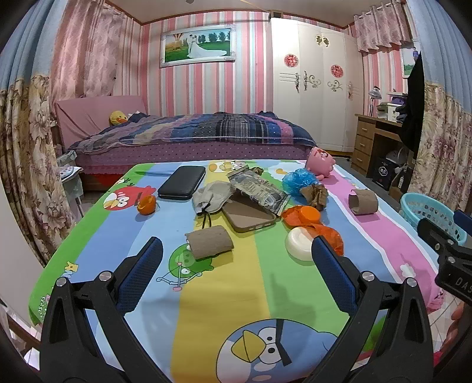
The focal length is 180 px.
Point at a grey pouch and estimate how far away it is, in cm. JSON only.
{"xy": [213, 196], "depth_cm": 34.0}
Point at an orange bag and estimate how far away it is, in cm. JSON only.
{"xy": [319, 227], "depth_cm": 25.0}
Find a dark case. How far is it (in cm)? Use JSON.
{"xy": [182, 183], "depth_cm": 41.2}
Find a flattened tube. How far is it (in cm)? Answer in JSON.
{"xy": [210, 242], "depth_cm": 23.1}
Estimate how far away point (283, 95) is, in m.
2.285
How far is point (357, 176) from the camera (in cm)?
185.7
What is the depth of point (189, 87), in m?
2.769
